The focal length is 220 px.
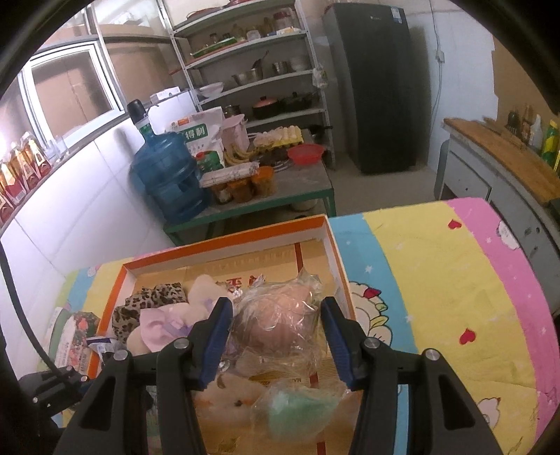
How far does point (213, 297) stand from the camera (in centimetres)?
17.5

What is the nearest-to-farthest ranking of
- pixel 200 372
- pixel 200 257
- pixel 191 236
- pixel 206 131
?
pixel 200 372 → pixel 200 257 → pixel 206 131 → pixel 191 236

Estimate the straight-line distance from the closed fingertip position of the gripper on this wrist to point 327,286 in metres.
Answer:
0.081

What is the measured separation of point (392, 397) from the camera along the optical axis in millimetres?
47

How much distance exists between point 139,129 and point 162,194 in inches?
12.37

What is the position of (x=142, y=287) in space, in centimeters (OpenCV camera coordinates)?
(-19.5, 6.3, 26.3)

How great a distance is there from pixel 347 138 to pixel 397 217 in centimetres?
182.5

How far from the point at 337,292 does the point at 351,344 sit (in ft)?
0.366

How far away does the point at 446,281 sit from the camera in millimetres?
162

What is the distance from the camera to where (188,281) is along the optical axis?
24.8cm

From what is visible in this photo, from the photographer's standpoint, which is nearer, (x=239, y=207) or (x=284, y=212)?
(x=239, y=207)

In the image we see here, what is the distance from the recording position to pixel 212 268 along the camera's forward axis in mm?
251

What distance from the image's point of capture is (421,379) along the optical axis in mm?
54

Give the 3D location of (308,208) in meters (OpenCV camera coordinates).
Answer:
(0.214, -0.254, 1.472)

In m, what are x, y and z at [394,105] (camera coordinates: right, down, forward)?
(0.905, -1.071, 1.216)

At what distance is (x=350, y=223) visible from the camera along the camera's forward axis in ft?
0.822

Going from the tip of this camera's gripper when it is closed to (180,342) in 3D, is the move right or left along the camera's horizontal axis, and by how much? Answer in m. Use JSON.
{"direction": "left", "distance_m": 0.041}

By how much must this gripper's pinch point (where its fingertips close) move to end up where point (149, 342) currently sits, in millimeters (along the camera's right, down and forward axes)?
(-100, 39, 2)

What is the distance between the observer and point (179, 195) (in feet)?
2.820

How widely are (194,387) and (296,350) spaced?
0.055 meters

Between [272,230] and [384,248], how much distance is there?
0.408ft

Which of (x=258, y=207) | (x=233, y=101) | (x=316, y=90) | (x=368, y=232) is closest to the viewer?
(x=368, y=232)

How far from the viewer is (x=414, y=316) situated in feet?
0.502

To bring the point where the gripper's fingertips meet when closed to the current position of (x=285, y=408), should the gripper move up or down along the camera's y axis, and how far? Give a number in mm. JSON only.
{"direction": "down", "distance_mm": 58}

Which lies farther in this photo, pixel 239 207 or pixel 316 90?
pixel 316 90

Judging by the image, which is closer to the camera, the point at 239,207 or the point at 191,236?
the point at 239,207

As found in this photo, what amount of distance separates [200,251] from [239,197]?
0.658 meters
